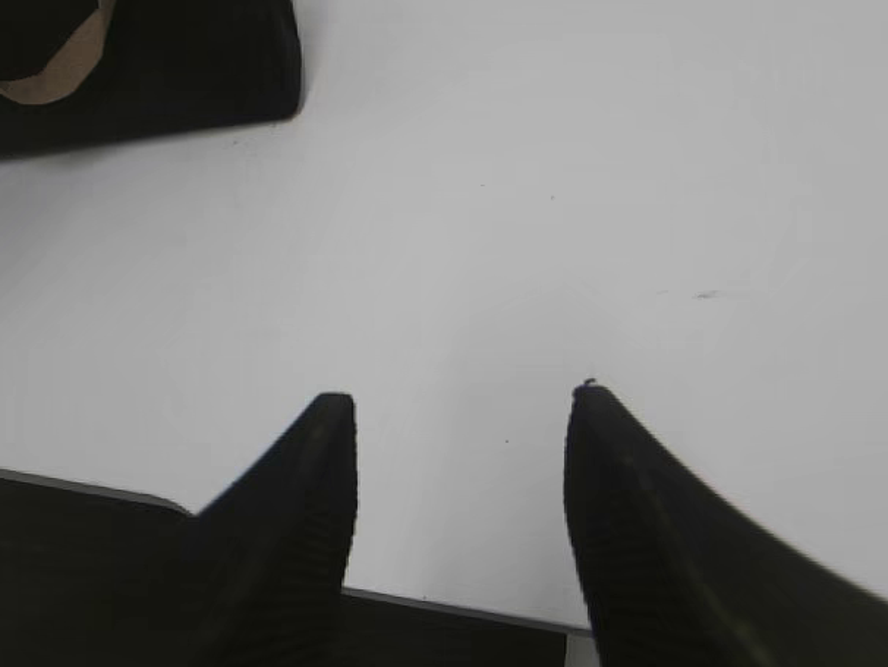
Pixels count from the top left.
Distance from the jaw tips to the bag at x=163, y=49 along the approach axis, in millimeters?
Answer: 295
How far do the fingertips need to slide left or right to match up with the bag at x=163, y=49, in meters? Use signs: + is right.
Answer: -0.149
